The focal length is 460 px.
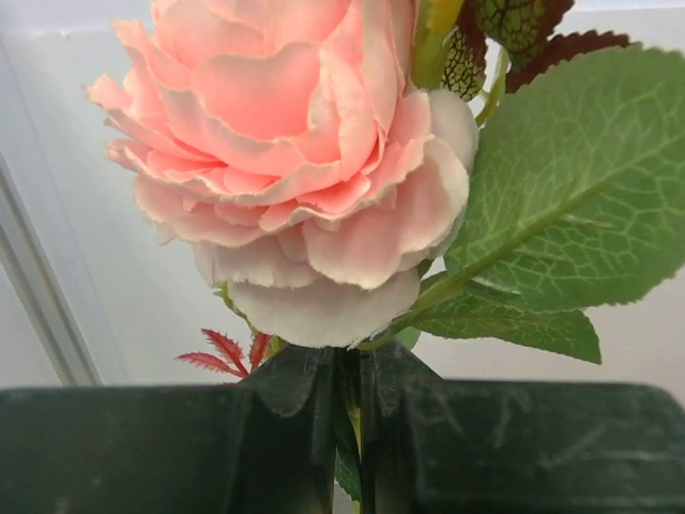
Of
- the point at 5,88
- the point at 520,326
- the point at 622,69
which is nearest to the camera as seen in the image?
the point at 622,69

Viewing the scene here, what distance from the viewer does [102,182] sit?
48.0cm

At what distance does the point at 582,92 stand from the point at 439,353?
0.525m

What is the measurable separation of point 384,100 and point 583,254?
37 millimetres

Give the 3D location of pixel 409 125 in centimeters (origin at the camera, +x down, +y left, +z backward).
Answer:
(-2.0, -1.0, -7.0)

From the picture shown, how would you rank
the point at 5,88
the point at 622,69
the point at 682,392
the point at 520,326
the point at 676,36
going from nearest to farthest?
the point at 622,69 < the point at 520,326 < the point at 676,36 < the point at 5,88 < the point at 682,392

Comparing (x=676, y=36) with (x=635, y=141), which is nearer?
(x=635, y=141)

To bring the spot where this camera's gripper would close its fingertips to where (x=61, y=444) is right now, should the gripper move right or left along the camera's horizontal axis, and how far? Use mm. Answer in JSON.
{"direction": "left", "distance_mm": 21}

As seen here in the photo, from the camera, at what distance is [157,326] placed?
1.863 feet

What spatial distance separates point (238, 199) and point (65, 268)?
55.5 centimetres

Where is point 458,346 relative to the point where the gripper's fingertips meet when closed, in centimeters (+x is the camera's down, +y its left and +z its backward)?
(8.9, -13.9, -40.5)

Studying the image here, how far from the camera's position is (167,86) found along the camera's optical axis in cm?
7.1

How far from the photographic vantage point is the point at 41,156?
0.470 meters

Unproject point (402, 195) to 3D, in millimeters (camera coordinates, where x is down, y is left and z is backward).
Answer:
(-10, -10, -73)

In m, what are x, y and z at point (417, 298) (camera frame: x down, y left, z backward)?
(0.008, -0.014, -0.088)

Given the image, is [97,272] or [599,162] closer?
[599,162]

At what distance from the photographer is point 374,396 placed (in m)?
0.077

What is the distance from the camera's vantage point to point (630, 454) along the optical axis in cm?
3.1

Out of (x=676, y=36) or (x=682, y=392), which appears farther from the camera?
(x=682, y=392)

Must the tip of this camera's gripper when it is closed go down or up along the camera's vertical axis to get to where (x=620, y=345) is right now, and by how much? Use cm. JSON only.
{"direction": "down", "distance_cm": 8.6}

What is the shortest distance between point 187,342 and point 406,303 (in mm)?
545

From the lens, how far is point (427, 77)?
76 millimetres

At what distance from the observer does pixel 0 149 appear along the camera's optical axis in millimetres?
467

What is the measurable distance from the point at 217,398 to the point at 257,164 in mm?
43

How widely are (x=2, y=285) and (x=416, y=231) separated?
56.4 centimetres

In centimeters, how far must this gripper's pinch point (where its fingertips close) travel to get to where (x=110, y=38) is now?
39.6

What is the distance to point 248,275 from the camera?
77mm
